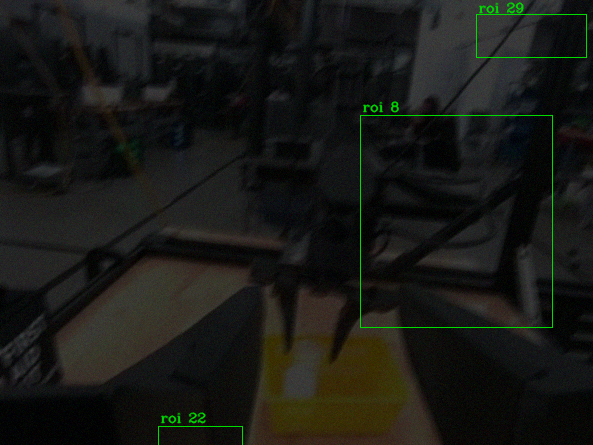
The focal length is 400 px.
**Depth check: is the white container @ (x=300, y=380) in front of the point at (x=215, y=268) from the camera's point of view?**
yep

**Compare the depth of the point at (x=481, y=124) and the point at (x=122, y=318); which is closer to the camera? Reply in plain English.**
Depth-wise, of the point at (x=481, y=124) and the point at (x=122, y=318), the nearer is the point at (x=122, y=318).

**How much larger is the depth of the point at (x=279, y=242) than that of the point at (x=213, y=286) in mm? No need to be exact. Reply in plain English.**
In this image, the point at (x=279, y=242) is behind the point at (x=213, y=286) by roughly 200 mm.

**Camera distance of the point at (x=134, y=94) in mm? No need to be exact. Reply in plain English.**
The point at (x=134, y=94) sits 5020 mm from the camera.

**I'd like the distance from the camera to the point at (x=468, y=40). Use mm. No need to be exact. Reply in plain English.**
The camera sees the point at (x=468, y=40) at a depth of 4768 mm.

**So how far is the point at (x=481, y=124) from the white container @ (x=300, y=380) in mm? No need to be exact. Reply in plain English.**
The distance from the point at (x=481, y=124) to the white container @ (x=300, y=380) is 5326 mm.

